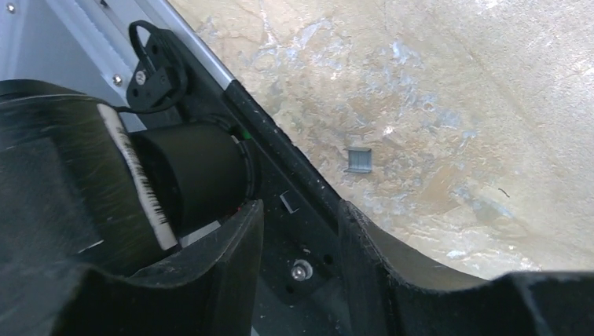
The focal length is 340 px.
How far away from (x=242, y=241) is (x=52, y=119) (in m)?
0.075

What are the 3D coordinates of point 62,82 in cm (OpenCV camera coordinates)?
(-21.7, -7.9, 31.5)

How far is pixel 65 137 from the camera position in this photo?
0.371ft

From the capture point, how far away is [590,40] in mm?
126

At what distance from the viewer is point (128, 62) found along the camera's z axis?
0.848 feet

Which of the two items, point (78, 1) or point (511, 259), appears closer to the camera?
point (511, 259)

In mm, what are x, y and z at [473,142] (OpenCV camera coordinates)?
(82, -12, 156)

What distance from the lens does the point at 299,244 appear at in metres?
0.210

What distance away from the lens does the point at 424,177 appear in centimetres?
17.2

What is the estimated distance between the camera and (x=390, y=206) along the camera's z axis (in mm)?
185

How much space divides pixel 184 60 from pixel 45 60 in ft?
0.639

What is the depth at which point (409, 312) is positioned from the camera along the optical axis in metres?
0.060

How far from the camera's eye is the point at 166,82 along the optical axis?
22.0cm

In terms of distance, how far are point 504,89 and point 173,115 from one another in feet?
0.645

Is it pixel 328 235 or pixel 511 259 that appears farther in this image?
pixel 328 235

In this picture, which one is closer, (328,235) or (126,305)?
(126,305)
